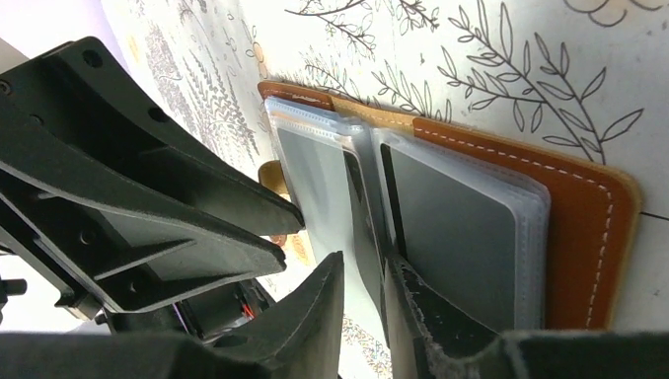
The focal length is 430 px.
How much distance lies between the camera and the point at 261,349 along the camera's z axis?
0.068 m

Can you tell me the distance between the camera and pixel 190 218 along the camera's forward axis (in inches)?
6.55

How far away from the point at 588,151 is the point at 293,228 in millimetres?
136

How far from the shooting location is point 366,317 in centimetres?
19.1

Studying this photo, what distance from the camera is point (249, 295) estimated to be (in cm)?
48.3

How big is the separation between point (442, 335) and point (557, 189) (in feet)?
0.121

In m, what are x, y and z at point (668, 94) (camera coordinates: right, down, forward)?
(0.050, -0.014, 0.061)

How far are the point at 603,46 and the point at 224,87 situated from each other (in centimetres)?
22.8

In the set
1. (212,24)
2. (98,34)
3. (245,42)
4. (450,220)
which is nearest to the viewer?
(450,220)

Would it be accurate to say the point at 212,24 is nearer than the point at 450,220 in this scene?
No

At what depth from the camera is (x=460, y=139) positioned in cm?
10.1

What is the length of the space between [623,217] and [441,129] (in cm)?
4.6

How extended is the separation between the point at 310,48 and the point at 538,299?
0.109 metres

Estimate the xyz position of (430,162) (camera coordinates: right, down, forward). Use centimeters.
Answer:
(2.4, -0.7, 10.5)

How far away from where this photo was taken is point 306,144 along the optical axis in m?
0.158

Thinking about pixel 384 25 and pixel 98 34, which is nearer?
pixel 384 25

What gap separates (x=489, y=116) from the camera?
0.304 ft

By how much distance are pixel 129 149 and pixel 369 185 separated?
119 mm

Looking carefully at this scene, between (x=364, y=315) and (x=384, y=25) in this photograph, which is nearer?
(x=384, y=25)

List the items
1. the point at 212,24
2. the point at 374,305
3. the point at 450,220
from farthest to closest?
the point at 212,24 > the point at 374,305 > the point at 450,220

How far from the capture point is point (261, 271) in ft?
0.574

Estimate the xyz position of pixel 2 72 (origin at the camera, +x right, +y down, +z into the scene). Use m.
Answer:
(-0.133, -0.047, 0.183)

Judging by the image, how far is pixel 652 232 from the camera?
7.0cm
